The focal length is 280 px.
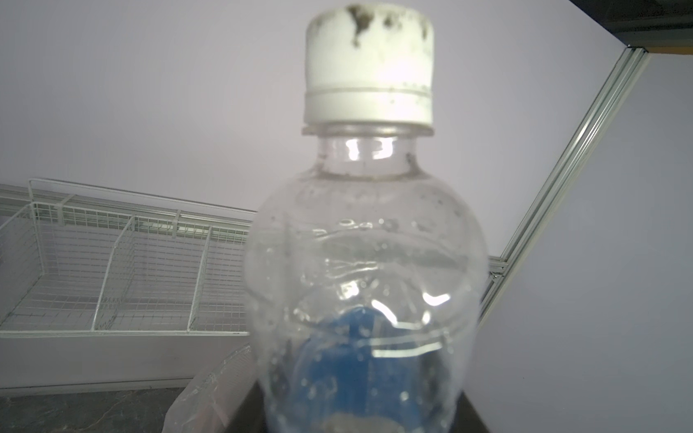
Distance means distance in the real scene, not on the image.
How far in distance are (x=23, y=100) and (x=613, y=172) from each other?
1.051 meters

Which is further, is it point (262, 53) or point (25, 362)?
point (25, 362)

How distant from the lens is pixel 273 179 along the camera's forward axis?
1.658 feet

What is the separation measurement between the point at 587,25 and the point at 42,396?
1.257 m

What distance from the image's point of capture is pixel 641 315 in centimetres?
54.5

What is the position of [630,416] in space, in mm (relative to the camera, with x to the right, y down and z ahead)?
(556, 366, 542)

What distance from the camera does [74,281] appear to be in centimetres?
49.5

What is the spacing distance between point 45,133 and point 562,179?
100.0 centimetres

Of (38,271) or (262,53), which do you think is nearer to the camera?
(262,53)

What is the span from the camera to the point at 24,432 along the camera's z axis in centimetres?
49.6

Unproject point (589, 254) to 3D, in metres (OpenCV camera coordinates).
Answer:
(0.558, 0.081, 0.632)

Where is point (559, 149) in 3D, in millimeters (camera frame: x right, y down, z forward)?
(516, -153, 663)

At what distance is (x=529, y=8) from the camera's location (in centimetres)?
49.3

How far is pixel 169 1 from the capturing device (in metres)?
0.363

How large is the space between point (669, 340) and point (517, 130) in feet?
1.505

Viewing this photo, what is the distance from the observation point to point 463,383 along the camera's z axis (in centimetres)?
89.0

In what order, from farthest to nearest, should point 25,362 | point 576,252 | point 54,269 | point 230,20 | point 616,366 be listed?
point 576,252
point 616,366
point 25,362
point 54,269
point 230,20

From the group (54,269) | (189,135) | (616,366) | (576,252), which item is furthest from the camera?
(576,252)

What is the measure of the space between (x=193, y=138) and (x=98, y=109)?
12.2 centimetres

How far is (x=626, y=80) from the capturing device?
0.595 m

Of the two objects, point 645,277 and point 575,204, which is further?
point 575,204

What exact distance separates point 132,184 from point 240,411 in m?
0.503

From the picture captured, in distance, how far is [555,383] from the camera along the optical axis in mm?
664
